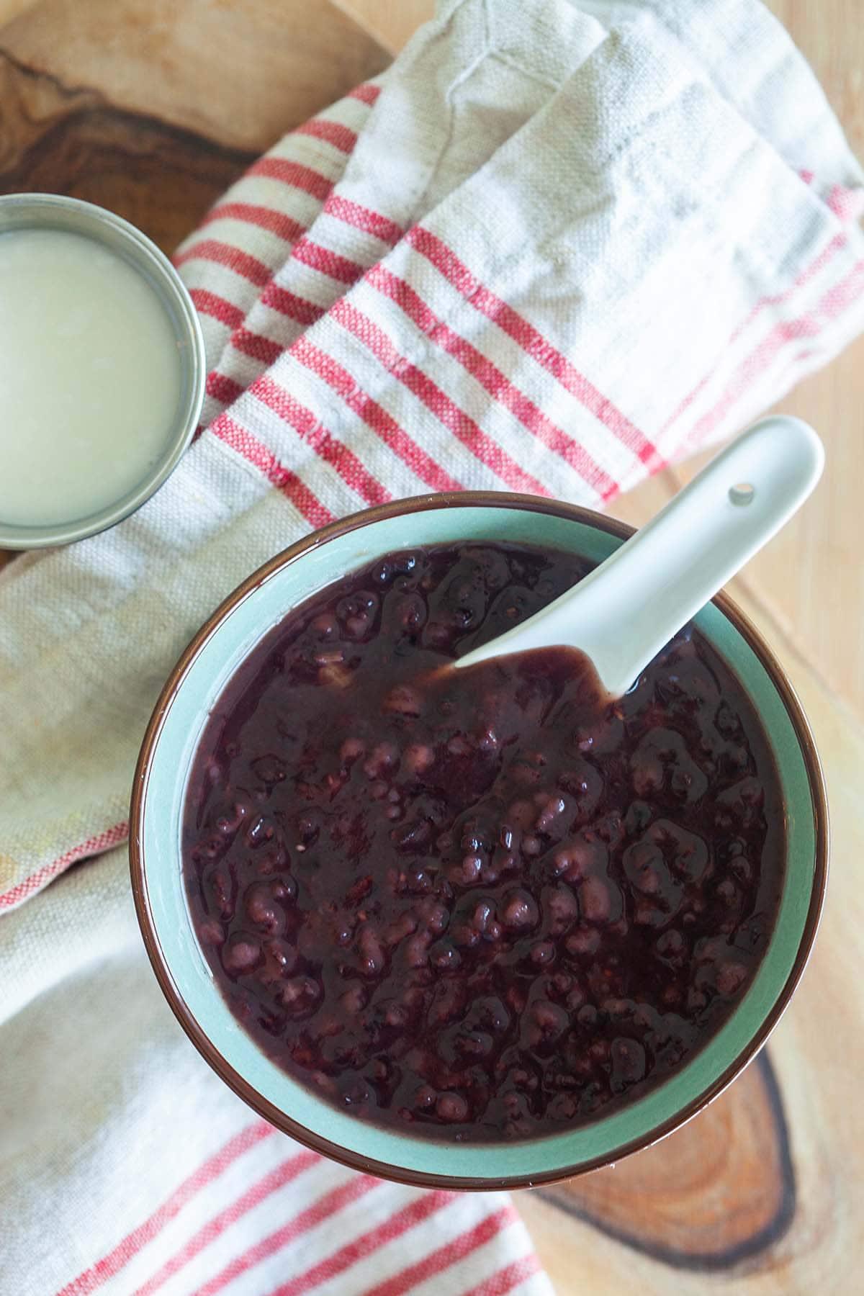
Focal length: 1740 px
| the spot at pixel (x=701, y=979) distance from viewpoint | 0.363 metres |
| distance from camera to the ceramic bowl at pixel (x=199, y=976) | 0.363 metres |
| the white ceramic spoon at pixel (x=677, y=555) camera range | 0.360 metres |
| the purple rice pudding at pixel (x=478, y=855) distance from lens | 0.356 metres |
